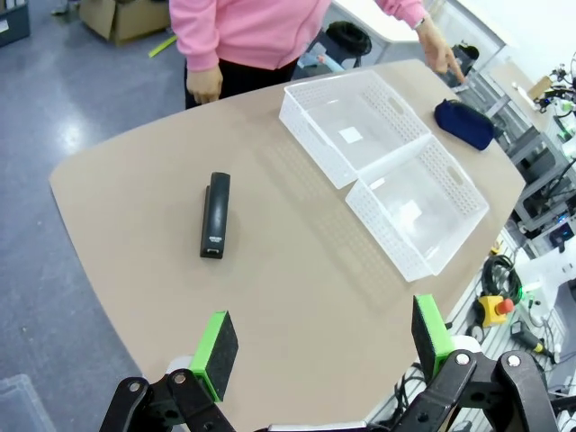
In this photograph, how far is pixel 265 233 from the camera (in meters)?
0.51

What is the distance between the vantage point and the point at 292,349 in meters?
0.44

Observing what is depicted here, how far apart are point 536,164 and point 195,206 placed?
290.5 cm

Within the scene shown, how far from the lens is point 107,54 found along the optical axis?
174.7cm

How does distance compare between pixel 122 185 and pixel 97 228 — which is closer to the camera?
pixel 97 228

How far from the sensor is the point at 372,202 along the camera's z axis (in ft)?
1.74

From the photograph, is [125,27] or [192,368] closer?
[192,368]

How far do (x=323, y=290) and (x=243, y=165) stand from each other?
247 mm

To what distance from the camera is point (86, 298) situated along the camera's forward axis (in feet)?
3.67

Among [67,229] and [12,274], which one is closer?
[67,229]

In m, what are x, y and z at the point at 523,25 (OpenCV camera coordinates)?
(2.438, -2.029, 2.308)

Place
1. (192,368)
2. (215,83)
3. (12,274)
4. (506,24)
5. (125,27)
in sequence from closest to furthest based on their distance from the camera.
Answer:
(192,368) < (215,83) < (12,274) < (125,27) < (506,24)

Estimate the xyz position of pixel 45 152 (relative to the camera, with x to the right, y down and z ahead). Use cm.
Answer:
(-124.6, -34.9, 131.9)

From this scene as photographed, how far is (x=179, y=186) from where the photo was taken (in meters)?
0.49

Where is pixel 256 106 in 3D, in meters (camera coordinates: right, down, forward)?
(-0.066, -0.228, 0.625)

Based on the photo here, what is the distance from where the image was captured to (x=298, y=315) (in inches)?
18.20

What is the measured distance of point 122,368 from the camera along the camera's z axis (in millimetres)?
1052

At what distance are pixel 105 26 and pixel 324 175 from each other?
2.01 metres

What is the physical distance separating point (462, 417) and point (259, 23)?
1.02 m

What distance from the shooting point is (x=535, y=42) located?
229.6 centimetres

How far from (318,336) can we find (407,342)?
16.6cm

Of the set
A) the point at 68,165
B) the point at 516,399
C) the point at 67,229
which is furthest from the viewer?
the point at 68,165

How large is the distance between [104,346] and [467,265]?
1.25 m
